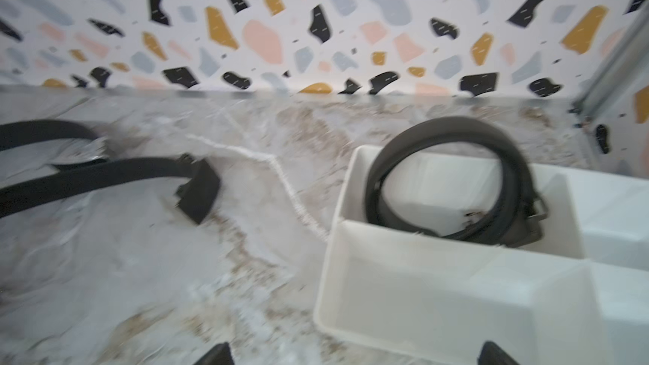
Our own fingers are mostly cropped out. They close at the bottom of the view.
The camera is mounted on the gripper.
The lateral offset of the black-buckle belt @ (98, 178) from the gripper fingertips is 0.329m left.
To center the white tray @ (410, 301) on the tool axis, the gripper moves 0.052m right and 0.094m down.
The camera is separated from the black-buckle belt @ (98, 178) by 0.321m.
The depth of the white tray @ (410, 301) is 0.246m.
